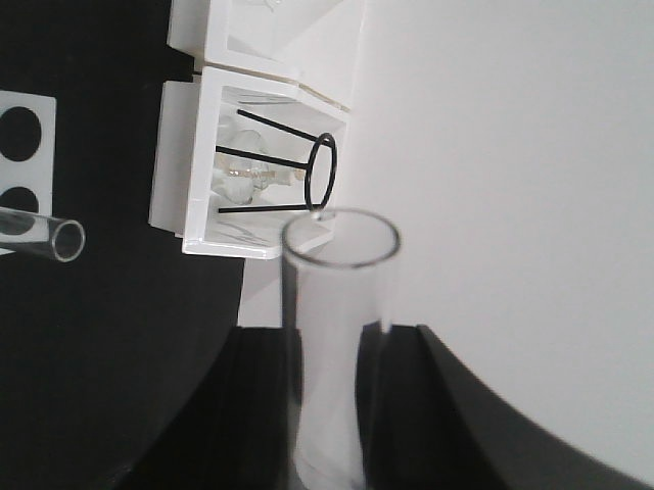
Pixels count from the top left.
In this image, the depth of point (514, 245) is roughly 0.578 meters.
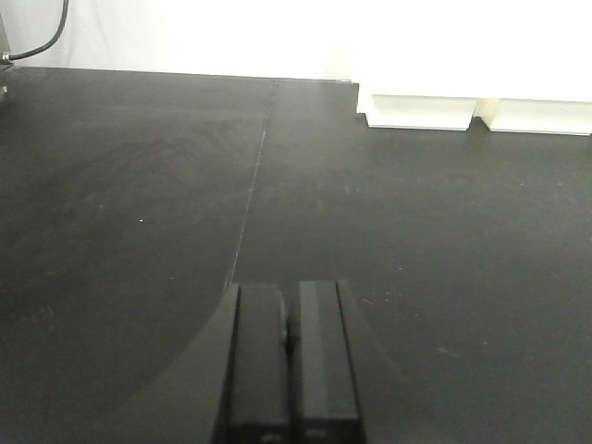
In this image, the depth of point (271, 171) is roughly 0.499 meters.
